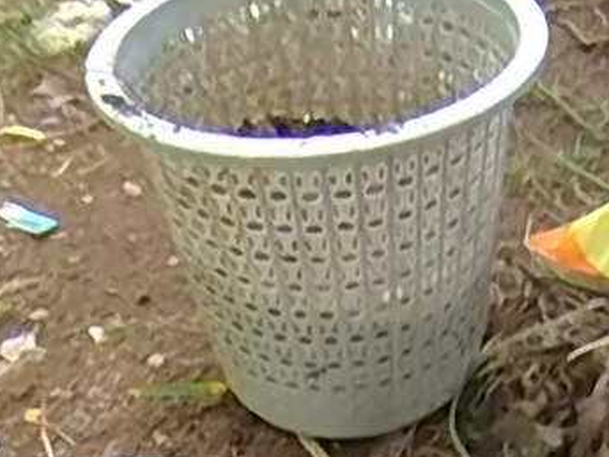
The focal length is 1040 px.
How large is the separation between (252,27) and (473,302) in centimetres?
27.5

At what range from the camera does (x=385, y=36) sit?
82.8 cm

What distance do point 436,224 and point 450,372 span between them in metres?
0.163

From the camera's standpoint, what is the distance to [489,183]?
0.685 metres

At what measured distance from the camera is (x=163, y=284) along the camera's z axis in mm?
961

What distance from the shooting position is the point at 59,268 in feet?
3.260

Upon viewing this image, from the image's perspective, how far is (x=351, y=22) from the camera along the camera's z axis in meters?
0.829

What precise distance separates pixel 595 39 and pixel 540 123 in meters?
0.187

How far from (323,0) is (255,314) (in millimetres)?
267

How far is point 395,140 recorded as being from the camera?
1.926 ft

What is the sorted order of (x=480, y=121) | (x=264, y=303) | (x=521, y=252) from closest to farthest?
(x=480, y=121), (x=264, y=303), (x=521, y=252)

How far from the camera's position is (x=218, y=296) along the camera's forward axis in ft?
2.355

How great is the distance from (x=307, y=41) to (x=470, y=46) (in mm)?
139

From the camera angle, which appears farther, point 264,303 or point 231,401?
point 231,401

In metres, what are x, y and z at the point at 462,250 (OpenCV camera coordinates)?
(0.106, 0.015, 0.695)

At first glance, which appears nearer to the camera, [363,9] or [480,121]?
[480,121]

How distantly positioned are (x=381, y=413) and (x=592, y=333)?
0.173 m

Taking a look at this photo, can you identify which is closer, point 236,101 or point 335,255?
point 335,255

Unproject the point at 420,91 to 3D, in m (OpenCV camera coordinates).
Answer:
(0.093, -0.110, 0.830)

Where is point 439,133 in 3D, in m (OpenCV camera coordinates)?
(0.079, -0.056, 0.609)

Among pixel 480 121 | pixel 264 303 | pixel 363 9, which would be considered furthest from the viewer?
pixel 363 9

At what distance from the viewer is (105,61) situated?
0.696 m

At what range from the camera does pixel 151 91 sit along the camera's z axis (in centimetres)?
76.3
